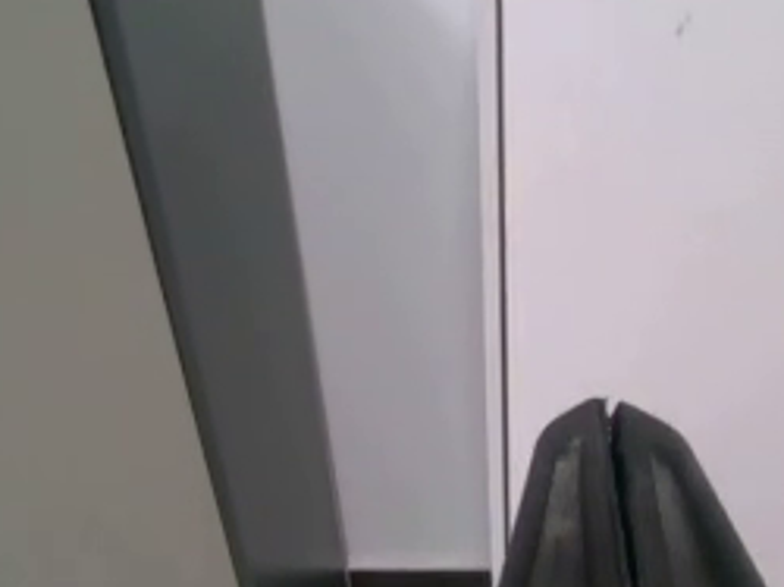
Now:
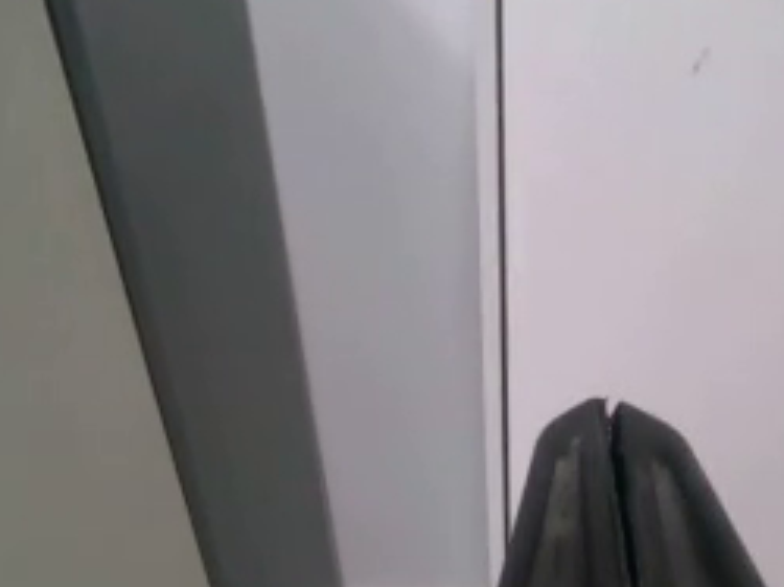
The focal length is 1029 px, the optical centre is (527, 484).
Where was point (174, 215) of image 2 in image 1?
[193, 177]
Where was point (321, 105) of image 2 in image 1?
[328, 81]
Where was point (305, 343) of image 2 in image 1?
[312, 313]
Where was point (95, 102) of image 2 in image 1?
[125, 65]
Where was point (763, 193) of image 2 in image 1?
[743, 150]
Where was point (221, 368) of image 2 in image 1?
[235, 327]
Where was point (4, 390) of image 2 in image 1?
[35, 342]
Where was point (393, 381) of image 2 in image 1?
[396, 350]
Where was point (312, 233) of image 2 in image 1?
[319, 206]
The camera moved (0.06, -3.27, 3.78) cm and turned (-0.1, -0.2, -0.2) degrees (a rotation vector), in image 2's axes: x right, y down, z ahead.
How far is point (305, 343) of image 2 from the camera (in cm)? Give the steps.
In image 1: (312, 313)
Lens distortion: small
Corrected for the turn = (312, 313) rotated by (0.1, 0.2, 0.2) degrees = (316, 311)
Shift in y = 311 - 343 = -32 px
Pixels from centre = 311 - 484 = -173 px
Depth = (focal length * move down - pixels from centre * move ahead) / shift = (1029 * (-3.27) - (-173) * 3.78) / (-32) = (-3364.83 - (-653.94)) / (-32) = -2710.89 / (-32) = 84.7 cm
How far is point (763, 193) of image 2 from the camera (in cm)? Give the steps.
In image 1: (743, 150)
Lens distortion: small
Corrected for the turn = (743, 150) rotated by (0.1, 0.2, 0.2) degrees = (748, 149)
Shift in y = 149 - 193 = -44 px
Pixels from centre = 149 - 484 = -335 px
Depth = (focal length * move down - pixels from centre * move ahead) / shift = (1029 * (-3.27) - (-335) * 3.78) / (-44) = (-3364.83 - (-1266.3)) / (-44) = -2098.53 / (-44) = 47.7 cm
